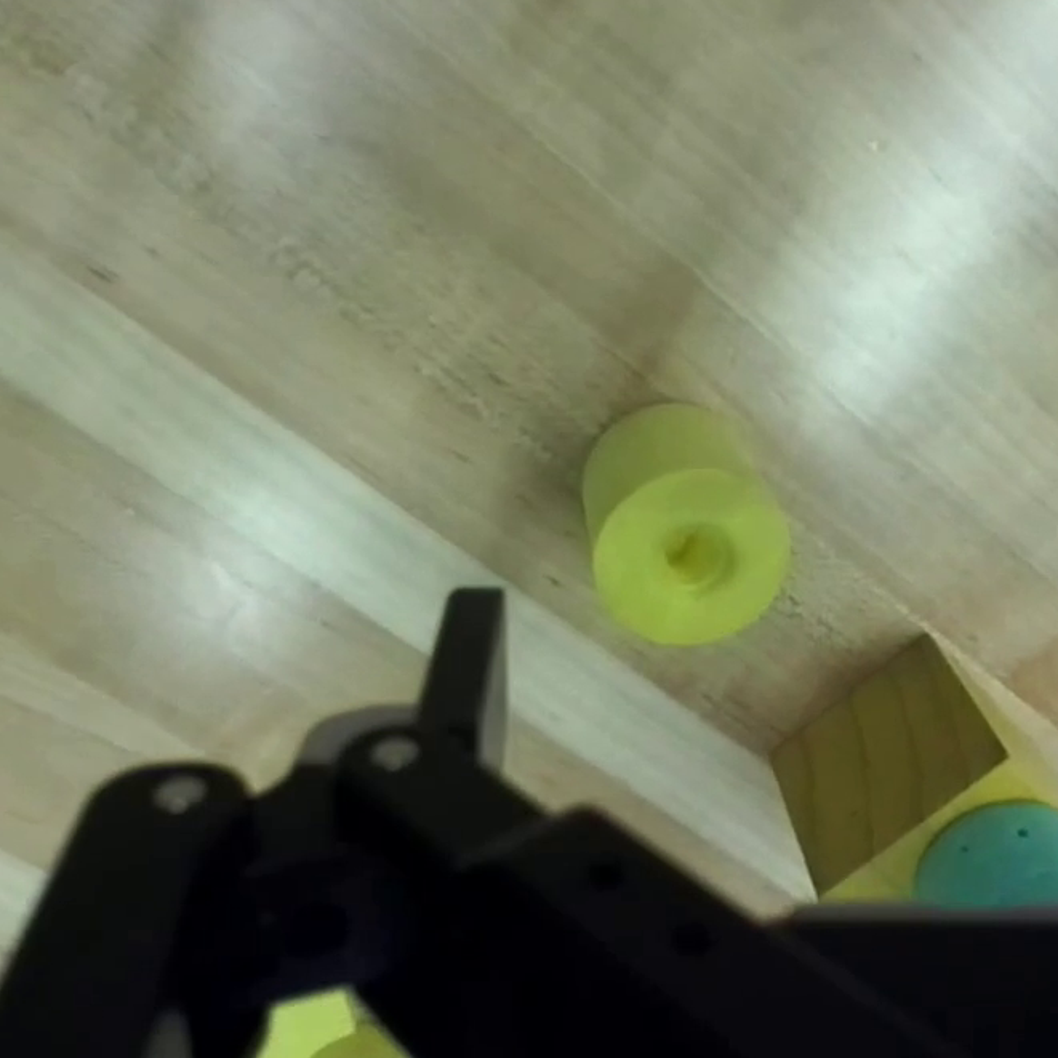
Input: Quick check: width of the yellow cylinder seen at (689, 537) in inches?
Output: 1.4 inches
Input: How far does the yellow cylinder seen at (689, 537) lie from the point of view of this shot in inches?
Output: 8.9 inches
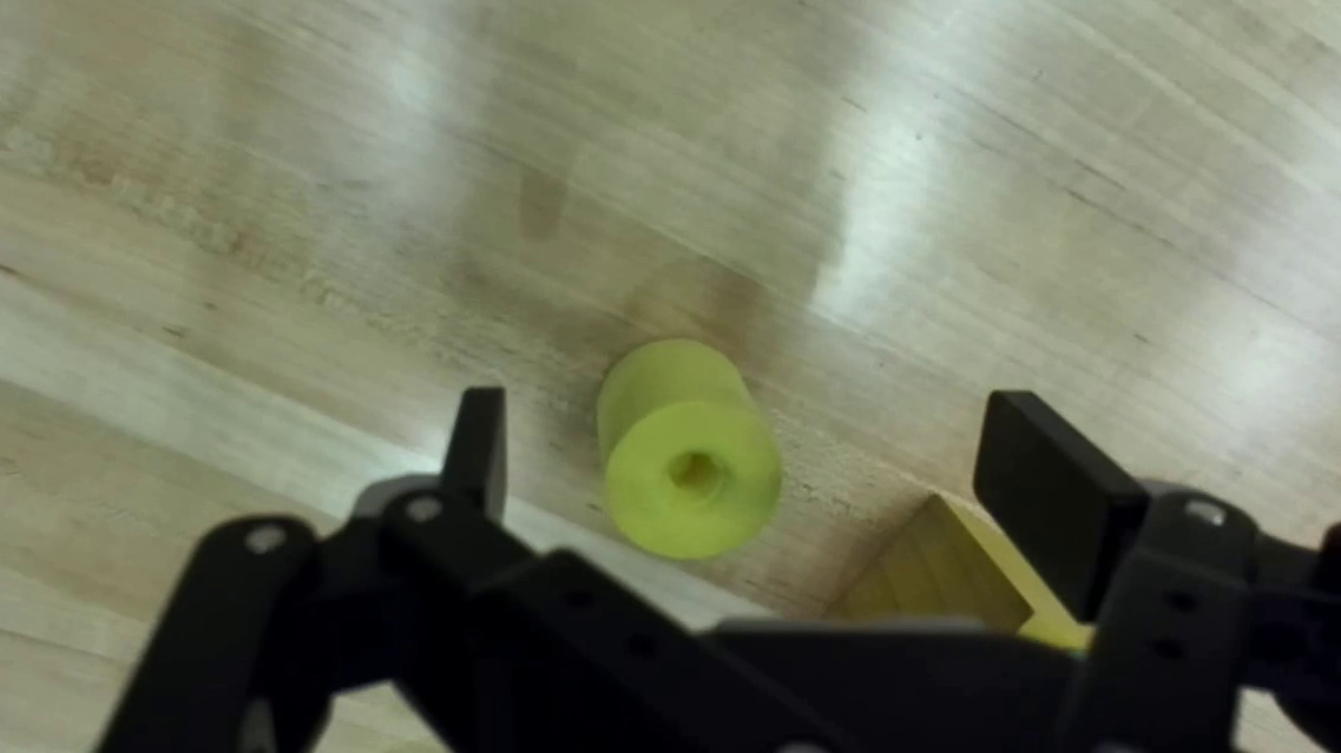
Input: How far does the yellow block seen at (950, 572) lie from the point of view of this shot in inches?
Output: 8.1 inches
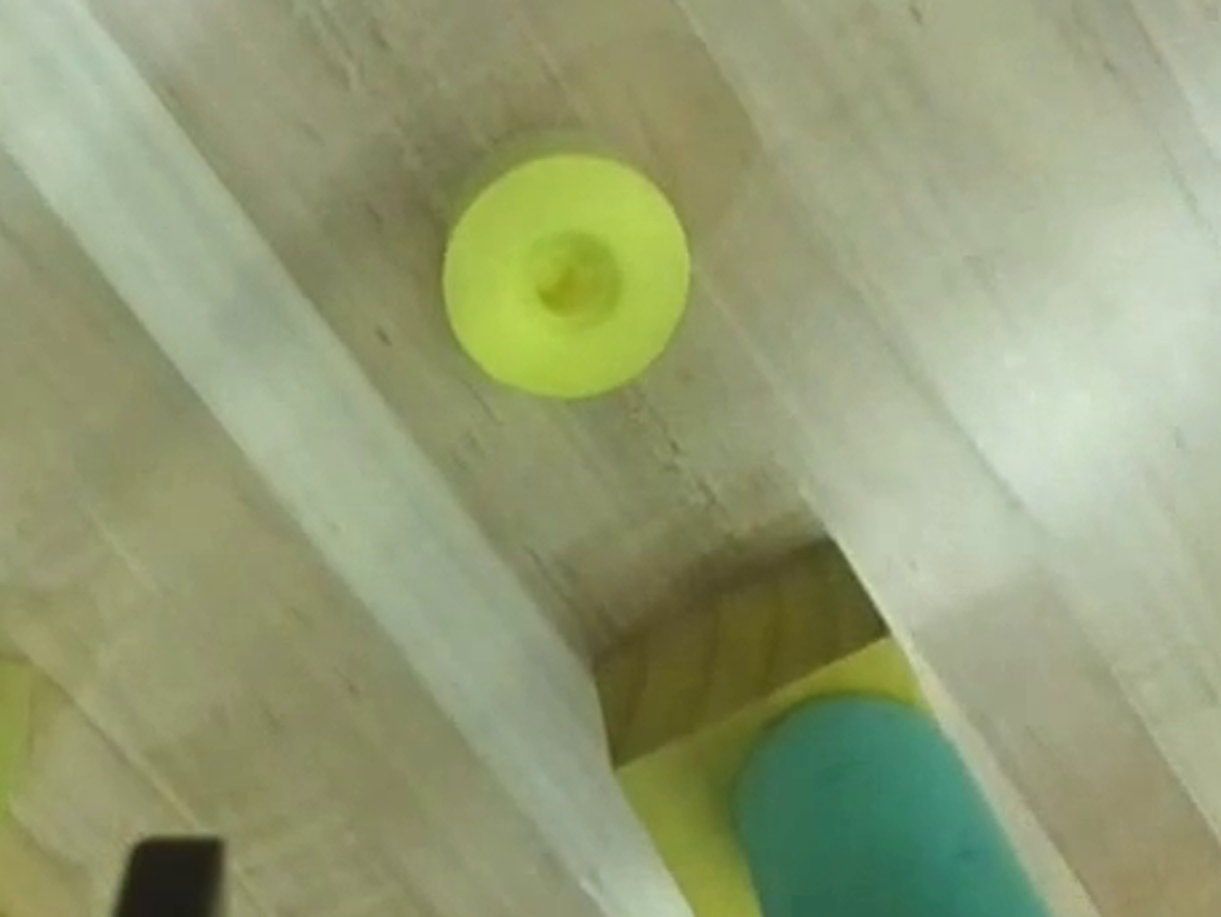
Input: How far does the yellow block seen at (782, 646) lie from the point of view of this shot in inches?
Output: 12.8 inches
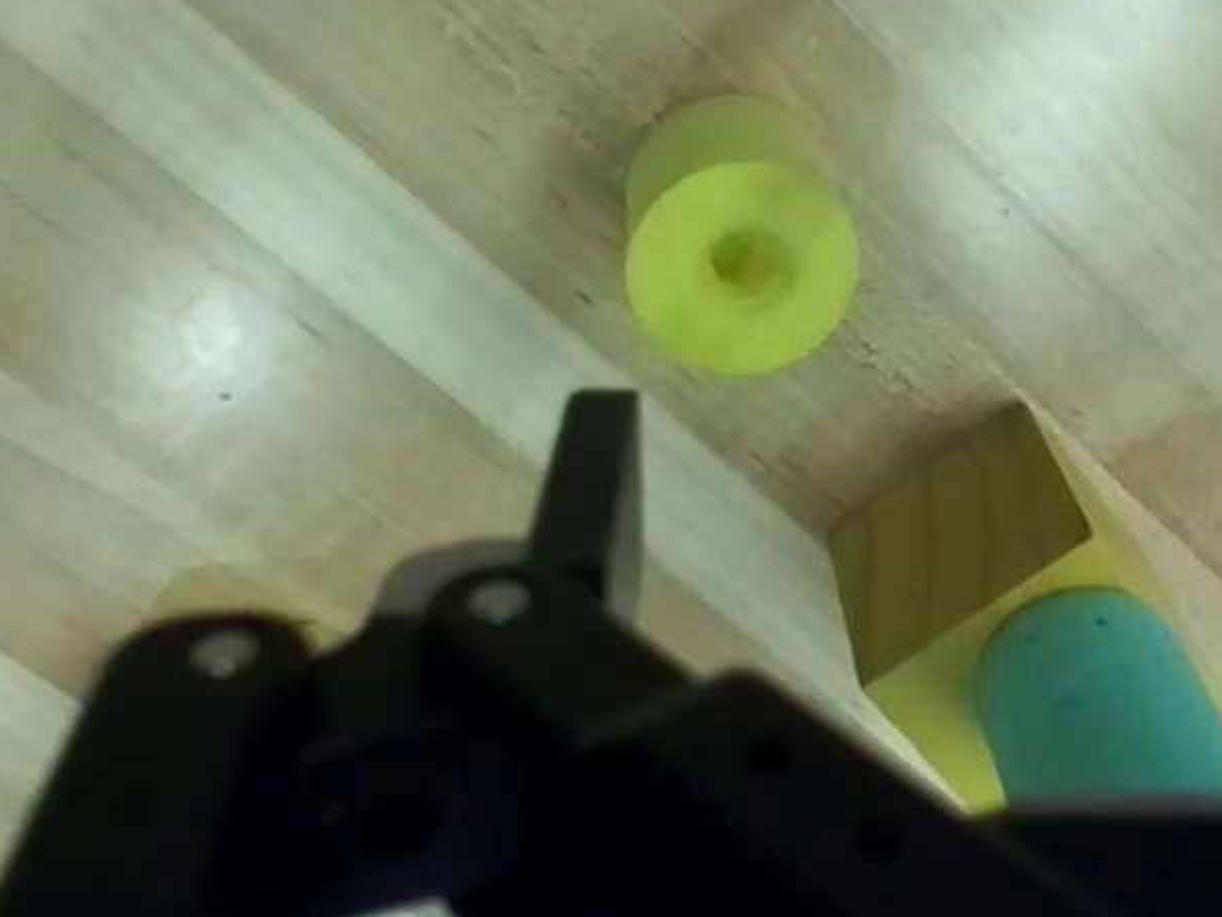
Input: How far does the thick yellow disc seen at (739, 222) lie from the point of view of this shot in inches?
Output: 9.3 inches
